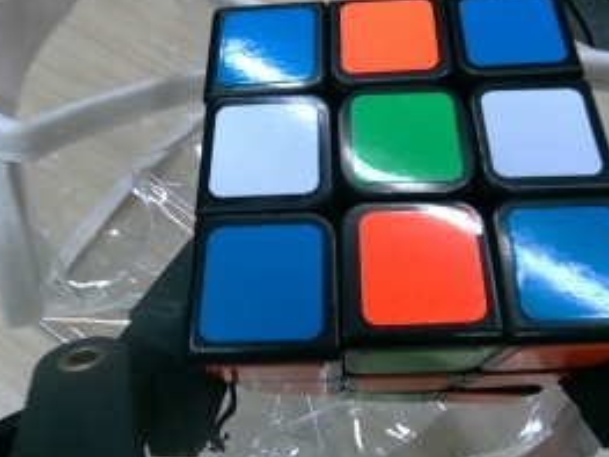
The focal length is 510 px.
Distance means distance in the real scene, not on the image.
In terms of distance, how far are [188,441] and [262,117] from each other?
5.0 cm

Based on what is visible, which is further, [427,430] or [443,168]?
[427,430]

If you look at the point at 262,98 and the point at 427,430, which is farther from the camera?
the point at 427,430

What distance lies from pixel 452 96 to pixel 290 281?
3.8cm

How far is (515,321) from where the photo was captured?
0.061 meters

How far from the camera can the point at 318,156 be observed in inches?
2.92

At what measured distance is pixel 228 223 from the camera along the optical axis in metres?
0.071

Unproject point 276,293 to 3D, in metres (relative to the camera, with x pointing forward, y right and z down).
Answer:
(0.066, -0.003, 0.008)

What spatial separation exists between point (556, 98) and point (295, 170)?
4.1cm

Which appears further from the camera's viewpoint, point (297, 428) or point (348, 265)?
point (297, 428)

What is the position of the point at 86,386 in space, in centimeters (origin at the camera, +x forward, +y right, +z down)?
(6.3, -2.6, 1.9)

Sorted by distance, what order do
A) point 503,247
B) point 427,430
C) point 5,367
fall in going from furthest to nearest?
point 5,367 > point 427,430 > point 503,247

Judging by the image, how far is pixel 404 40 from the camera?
81 millimetres

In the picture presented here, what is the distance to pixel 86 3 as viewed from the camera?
0.395 meters

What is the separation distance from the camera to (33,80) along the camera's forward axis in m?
0.364

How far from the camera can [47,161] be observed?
0.333 metres

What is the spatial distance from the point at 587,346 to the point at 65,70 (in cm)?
38.7

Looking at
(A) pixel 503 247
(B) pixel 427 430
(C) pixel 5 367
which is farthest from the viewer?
(C) pixel 5 367

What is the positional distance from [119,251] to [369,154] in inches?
10.10

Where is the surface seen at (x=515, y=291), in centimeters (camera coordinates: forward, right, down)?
(6.3, 2.7, 0.8)

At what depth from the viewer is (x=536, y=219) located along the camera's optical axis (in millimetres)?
67

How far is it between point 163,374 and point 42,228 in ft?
0.894

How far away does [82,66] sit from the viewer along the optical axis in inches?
14.46
